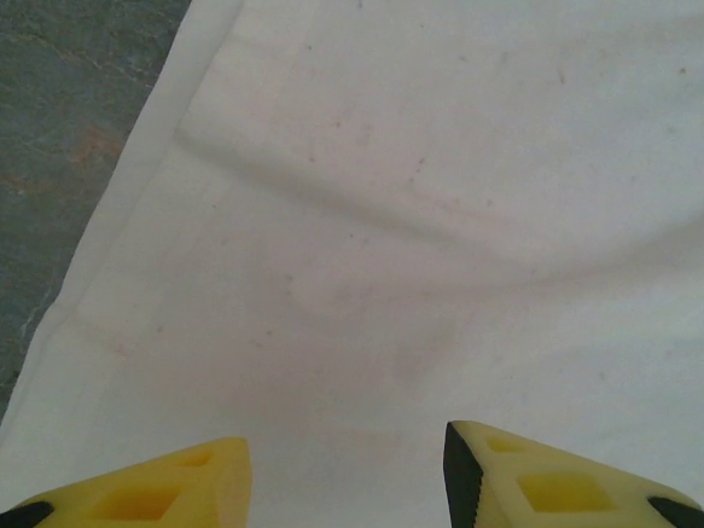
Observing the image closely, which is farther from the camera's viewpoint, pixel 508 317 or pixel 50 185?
pixel 508 317

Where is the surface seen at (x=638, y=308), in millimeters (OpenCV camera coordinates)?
(102, 16, 171)

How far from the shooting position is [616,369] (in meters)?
0.169

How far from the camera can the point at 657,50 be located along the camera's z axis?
173mm

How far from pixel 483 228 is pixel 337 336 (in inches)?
2.38

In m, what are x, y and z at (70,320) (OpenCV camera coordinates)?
(-0.082, 0.017, 0.136)

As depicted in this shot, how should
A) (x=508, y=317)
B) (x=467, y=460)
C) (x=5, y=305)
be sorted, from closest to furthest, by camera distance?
1. (x=467, y=460)
2. (x=5, y=305)
3. (x=508, y=317)

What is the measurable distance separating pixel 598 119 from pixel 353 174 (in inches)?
3.56

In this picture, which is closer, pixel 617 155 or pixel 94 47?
pixel 94 47

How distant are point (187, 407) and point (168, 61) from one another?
105 mm

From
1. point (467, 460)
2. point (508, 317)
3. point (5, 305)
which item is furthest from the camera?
point (508, 317)

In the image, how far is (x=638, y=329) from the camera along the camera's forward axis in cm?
17.1

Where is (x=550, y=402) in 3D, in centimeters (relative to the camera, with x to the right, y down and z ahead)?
(6.8, 4.8, 16.4)

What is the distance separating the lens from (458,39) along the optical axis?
0.159 m

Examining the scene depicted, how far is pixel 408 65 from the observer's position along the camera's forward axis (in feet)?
0.510

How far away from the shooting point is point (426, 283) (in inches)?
6.15

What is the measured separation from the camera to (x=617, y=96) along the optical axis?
17.0 cm

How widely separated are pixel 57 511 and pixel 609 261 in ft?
0.564

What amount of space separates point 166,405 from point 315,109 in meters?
0.102

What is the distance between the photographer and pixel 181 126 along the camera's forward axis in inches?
5.60

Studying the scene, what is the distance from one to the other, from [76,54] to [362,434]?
5.67 inches

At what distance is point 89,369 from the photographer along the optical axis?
0.449 feet
